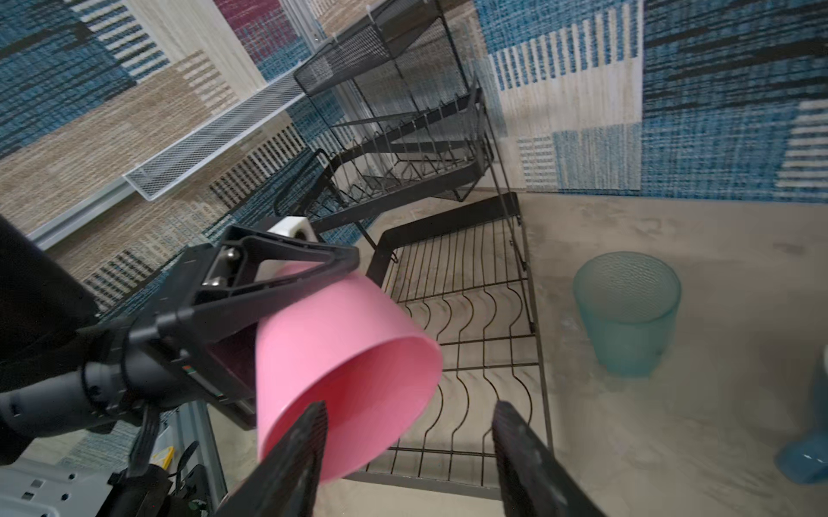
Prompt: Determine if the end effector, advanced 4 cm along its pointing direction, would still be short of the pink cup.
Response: nope

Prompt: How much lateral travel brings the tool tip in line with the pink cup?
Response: 2.7 cm to the left, more or less.

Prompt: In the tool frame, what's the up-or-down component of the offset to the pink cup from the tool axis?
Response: Jog 0.5 cm up.

